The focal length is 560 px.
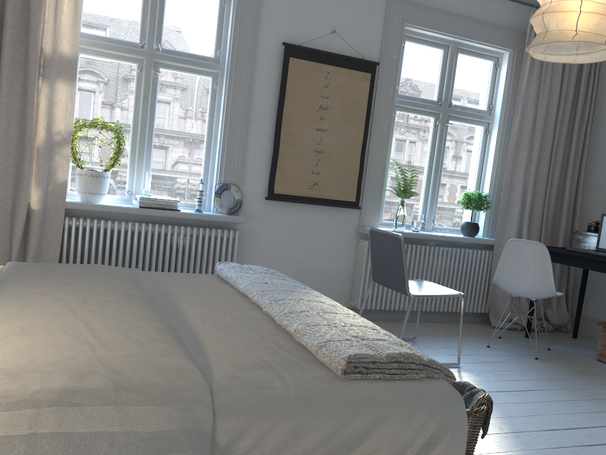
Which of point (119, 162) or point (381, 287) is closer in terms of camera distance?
point (119, 162)

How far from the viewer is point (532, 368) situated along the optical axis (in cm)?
367

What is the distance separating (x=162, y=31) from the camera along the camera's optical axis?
3854 mm

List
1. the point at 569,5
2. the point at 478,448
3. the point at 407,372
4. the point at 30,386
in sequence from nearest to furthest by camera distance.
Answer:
the point at 30,386 → the point at 407,372 → the point at 569,5 → the point at 478,448

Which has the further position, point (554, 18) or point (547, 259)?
point (547, 259)

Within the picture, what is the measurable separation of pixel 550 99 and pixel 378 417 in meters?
4.16

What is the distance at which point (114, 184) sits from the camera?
12.7ft

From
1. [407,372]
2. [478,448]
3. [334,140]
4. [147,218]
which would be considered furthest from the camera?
[334,140]

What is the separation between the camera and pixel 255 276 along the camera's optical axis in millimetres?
2378

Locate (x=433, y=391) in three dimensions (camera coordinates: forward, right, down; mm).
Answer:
(1451, 341, 427)

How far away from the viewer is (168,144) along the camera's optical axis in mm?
3969

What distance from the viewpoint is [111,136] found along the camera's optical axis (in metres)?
3.83

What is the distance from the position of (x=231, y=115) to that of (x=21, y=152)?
4.57ft

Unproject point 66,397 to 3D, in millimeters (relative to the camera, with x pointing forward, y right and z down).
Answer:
(1117, -479, 344)

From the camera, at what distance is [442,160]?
480 centimetres

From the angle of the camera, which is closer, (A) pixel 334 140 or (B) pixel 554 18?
(B) pixel 554 18

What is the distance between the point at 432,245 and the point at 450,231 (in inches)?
10.7

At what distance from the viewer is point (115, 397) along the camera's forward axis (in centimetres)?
115

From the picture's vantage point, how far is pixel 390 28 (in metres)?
4.35

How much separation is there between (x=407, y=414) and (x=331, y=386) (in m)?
0.20

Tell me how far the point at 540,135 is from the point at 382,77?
4.73ft

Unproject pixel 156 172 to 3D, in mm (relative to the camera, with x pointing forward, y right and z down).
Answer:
(3960, -1039, -393)

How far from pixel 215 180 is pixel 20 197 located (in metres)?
1.28
